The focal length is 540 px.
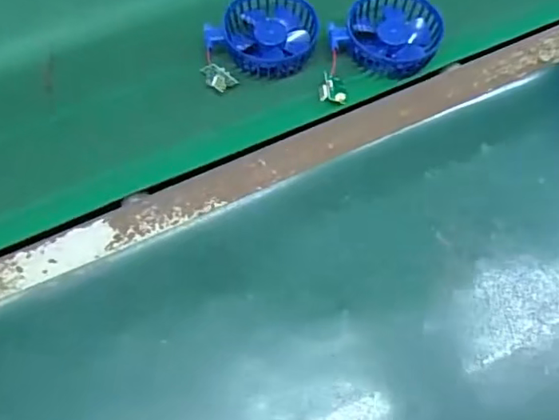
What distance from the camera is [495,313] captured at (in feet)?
1.360

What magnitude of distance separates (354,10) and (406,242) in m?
0.239

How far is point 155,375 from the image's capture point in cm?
38.1

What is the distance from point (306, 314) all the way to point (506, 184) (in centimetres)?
21.2

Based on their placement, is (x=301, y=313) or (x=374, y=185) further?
(x=374, y=185)

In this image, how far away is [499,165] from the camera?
481 mm

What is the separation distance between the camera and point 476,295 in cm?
42.0

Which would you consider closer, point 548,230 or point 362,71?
point 548,230

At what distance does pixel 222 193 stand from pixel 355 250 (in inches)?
4.70

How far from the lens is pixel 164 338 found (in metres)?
0.389

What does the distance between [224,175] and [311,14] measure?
187mm

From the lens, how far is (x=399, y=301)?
0.416m

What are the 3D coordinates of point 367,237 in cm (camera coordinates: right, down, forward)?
(7.1, 2.3, 43.8)

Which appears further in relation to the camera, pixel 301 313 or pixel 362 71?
pixel 362 71

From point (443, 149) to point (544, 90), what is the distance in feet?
0.398

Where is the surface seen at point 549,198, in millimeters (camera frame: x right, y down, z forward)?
(229, -9, 466)

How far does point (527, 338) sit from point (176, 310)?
10.41 inches

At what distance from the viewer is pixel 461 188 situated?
0.467m

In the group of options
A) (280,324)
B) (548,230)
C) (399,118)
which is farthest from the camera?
(399,118)

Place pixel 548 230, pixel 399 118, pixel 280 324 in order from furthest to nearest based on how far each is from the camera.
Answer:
pixel 399 118 > pixel 548 230 > pixel 280 324

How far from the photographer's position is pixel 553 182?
474 millimetres

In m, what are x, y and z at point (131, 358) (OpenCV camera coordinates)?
(-0.106, 0.106, 0.379)

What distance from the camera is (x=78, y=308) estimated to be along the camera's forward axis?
0.385m
